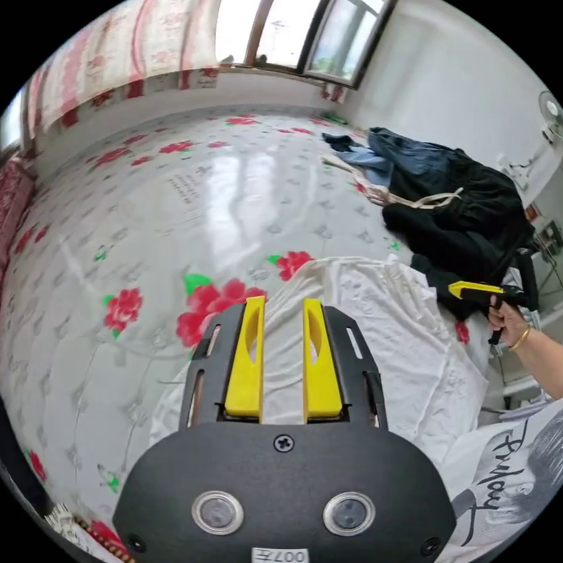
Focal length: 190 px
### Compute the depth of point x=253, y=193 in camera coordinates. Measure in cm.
42.8cm.

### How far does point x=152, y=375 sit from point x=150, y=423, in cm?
6.5cm.

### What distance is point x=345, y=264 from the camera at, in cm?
33.8cm.

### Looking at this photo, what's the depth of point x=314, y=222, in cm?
39.8cm.

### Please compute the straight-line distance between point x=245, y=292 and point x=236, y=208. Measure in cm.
20.8cm.

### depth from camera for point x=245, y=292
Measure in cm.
27.8cm.

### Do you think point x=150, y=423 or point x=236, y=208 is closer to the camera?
Point x=150, y=423.

